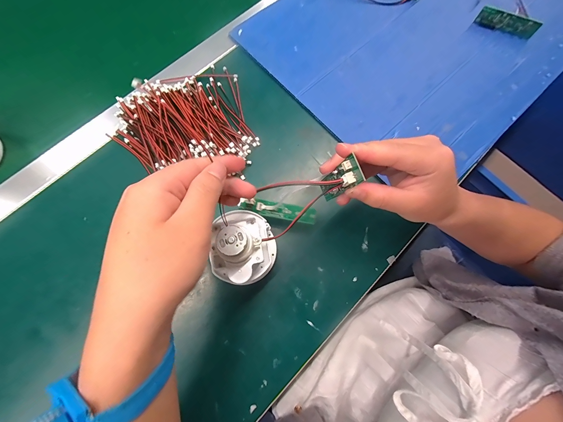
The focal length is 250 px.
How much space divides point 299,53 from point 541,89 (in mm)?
340

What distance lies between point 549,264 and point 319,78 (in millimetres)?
349

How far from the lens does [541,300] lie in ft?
0.86

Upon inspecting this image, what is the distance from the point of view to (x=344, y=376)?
377mm

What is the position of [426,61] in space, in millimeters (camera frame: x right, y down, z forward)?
(204, -210, 346)

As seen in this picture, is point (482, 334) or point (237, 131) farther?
point (237, 131)

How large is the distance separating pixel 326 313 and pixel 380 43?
372 millimetres

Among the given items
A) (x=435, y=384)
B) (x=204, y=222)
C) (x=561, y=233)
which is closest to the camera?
(x=204, y=222)

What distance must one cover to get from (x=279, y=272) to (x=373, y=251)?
0.11m

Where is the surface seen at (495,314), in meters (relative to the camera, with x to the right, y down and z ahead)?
(0.206, 0.099, 0.237)

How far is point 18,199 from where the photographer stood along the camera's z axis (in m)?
0.36

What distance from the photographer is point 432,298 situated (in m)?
0.36

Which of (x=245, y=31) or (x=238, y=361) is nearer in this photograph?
(x=238, y=361)

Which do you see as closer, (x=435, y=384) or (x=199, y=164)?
(x=199, y=164)

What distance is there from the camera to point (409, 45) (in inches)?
13.78

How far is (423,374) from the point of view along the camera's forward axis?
0.808 feet

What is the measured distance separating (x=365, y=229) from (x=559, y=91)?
0.74 meters

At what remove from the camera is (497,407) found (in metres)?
0.19

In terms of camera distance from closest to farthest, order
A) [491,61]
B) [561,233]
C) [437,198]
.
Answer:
[437,198]
[561,233]
[491,61]

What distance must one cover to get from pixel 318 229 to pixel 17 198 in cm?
43.3

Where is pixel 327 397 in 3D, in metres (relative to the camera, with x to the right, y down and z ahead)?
(0.068, 0.275, 0.362)

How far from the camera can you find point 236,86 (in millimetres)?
333

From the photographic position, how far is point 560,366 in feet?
0.57
